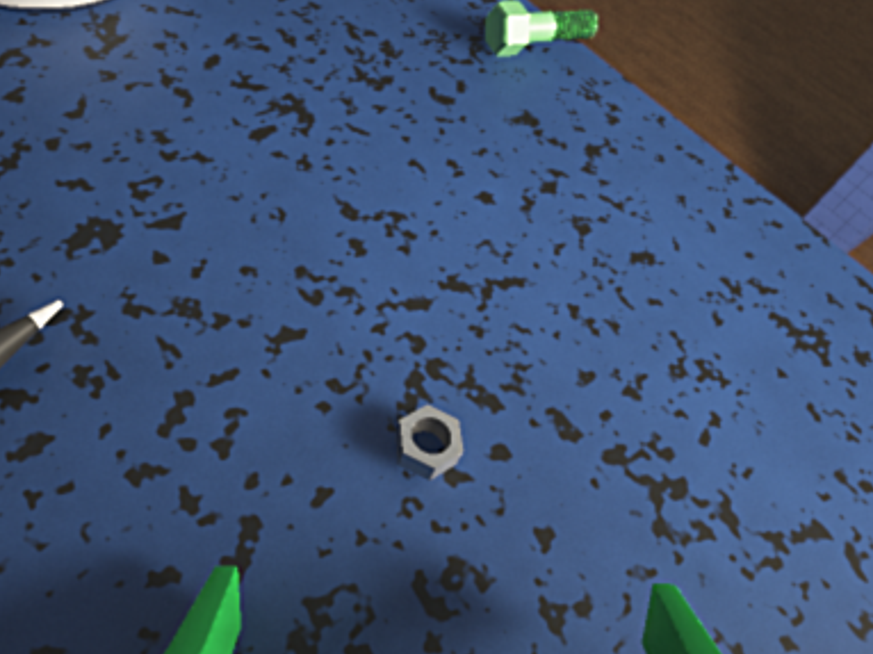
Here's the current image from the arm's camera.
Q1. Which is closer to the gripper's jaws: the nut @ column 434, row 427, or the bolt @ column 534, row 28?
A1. When the nut @ column 434, row 427 and the bolt @ column 534, row 28 are compared by distance to the fingertips, the closer is the nut.

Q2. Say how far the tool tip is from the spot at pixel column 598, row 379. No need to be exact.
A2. The straight-line distance between the gripper tips and the spot at pixel column 598, row 379 is 9 centimeters.

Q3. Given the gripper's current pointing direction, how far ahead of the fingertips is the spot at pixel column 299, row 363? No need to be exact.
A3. Only counting the approach direction, the spot at pixel column 299, row 363 is forward of the fingertip plane by 6 centimeters.

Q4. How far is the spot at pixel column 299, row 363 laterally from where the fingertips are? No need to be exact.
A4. With respect to the gripper tips, the lateral displacement of the spot at pixel column 299, row 363 is 4 centimeters to the left.

